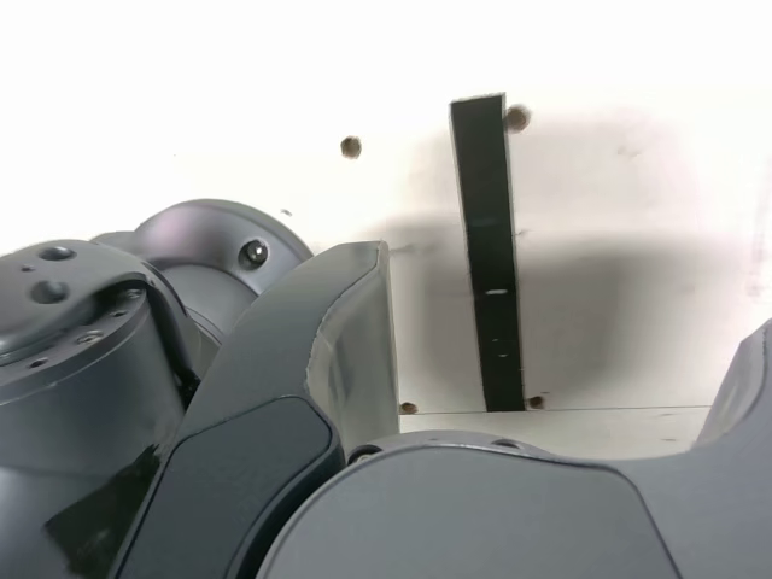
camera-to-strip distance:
20 centimeters
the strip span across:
2 centimeters
